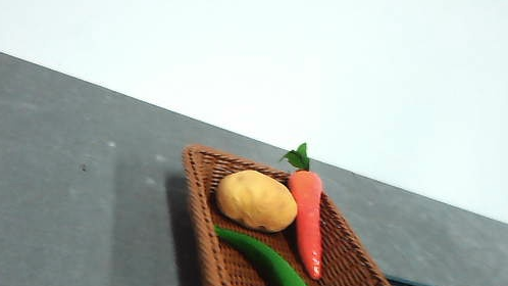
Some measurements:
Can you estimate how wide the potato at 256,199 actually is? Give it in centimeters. 6.2 centimeters.
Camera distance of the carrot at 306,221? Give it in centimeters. 50.8 centimeters.
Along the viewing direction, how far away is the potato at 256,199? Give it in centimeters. 48.6 centimeters.
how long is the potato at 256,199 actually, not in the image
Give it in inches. 3.6 inches.
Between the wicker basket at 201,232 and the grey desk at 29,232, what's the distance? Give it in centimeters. 14.0 centimeters.
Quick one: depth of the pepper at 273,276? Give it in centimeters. 42.4 centimeters.
